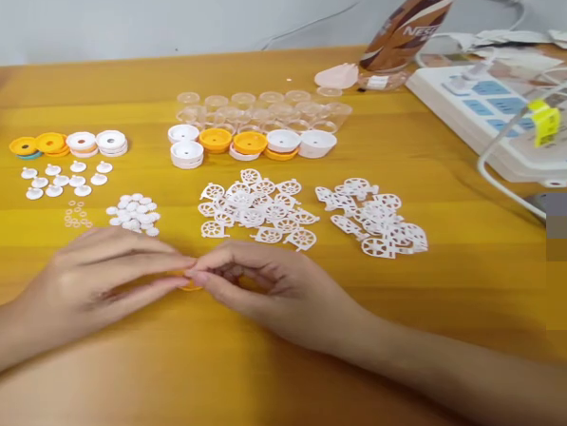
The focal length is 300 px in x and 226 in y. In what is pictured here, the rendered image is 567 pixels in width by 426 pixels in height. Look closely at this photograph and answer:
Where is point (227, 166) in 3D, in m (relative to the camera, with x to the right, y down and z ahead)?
(-0.054, -0.066, 0.329)

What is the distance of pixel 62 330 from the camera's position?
145 mm

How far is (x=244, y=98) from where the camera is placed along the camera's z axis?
350 millimetres

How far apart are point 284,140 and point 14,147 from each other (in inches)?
12.16

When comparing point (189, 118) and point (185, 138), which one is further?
point (189, 118)

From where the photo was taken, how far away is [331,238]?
30.7cm

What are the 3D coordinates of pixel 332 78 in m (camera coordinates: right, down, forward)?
(0.065, -0.246, 0.463)

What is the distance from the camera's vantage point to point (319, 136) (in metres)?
0.358

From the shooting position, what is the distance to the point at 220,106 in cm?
33.9

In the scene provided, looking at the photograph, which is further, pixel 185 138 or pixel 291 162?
pixel 291 162

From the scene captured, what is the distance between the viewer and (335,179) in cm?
35.1

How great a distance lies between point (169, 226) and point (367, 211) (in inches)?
6.92

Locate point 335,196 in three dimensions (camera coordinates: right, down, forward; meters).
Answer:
(0.044, -0.021, 0.333)

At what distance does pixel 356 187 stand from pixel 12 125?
16.27 inches

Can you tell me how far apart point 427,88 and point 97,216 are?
0.442 metres

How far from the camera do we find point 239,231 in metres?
0.282

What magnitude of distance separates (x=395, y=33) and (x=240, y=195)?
13.98 inches

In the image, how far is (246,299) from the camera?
195 millimetres

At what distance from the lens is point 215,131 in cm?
32.2

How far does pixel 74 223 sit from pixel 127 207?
5.5 centimetres
